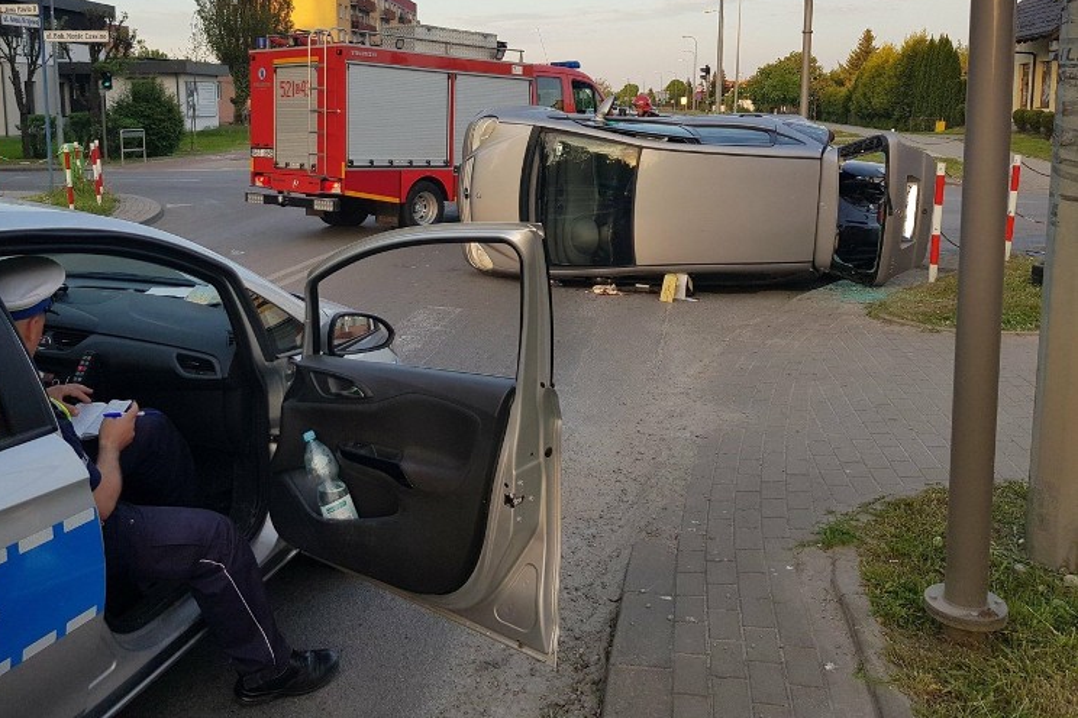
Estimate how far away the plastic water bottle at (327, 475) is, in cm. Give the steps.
Edge pixels: (308, 430), (341, 521)
Physical size ≈ 30.0 cm
Apparent size = sqrt((341 - 308)^2 + (521 - 430)^2) = 97 px
Focal length ≈ 1020 px
Distance from the camera = focal length * physical size / apparent size = 1020 * 30.0 / 97 = 315.5 cm
